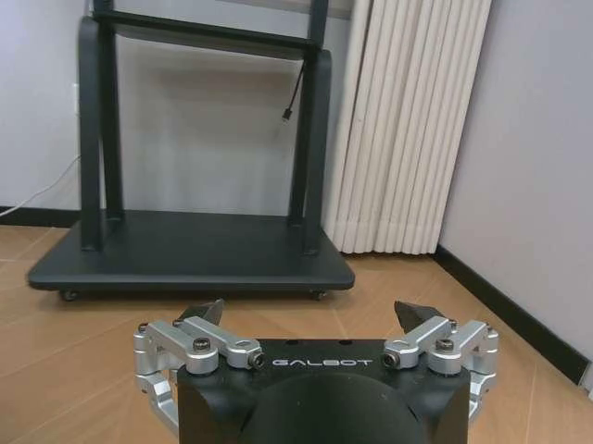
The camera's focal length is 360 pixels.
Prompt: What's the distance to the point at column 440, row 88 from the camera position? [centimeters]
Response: about 100.1cm

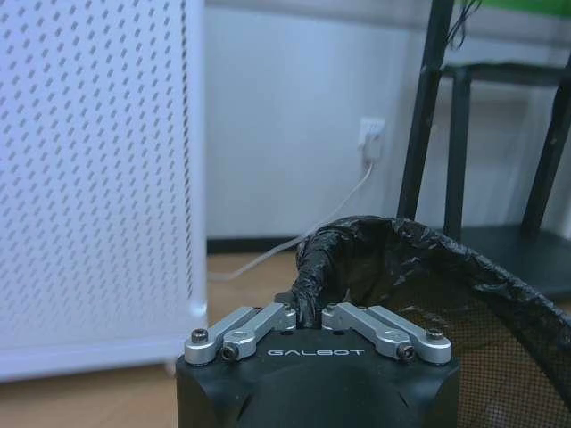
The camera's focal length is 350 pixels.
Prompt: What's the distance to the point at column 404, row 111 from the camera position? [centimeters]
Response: about 108.7cm

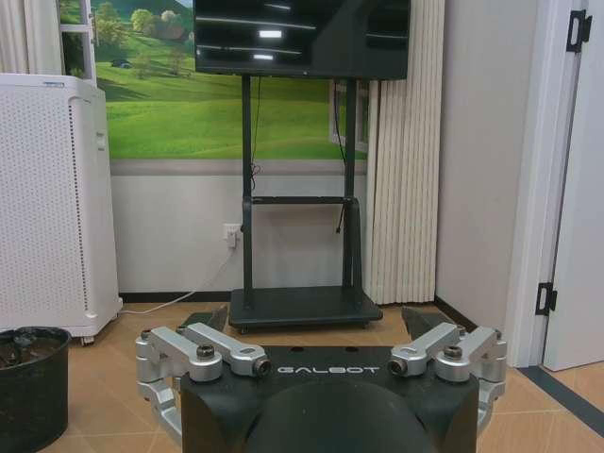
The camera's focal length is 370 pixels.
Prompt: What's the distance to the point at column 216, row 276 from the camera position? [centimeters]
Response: about 201.9cm

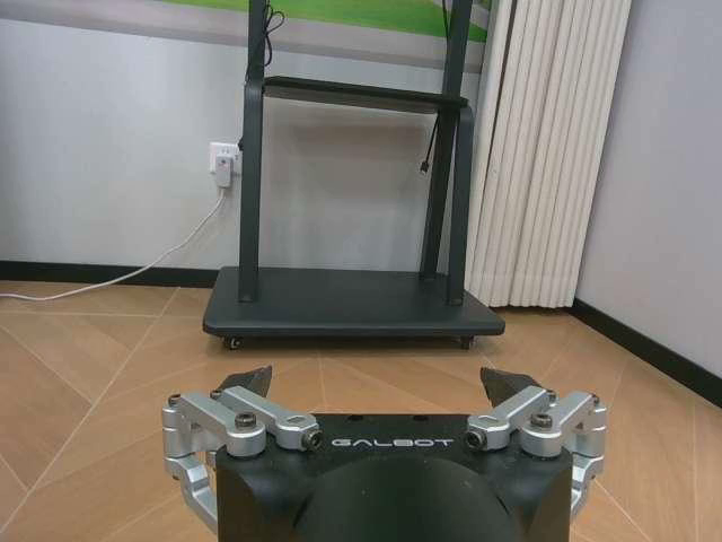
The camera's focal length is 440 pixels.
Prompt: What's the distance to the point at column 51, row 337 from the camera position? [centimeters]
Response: about 96.2cm

